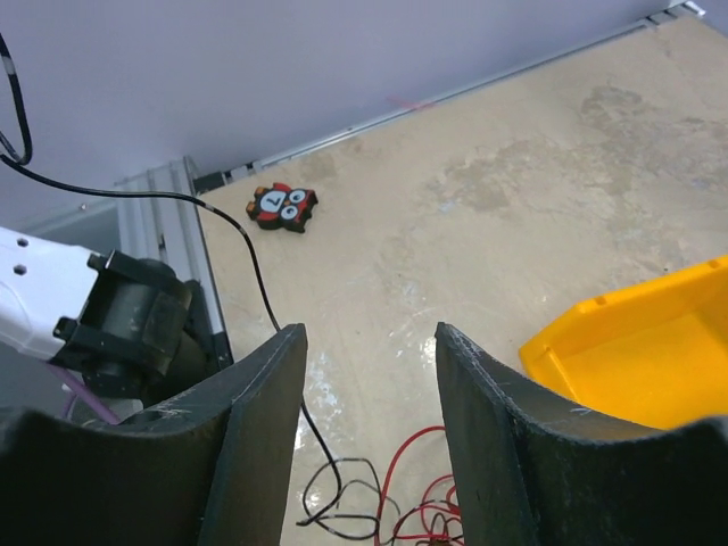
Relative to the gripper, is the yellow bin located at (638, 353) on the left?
no
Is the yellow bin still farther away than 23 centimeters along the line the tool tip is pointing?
no
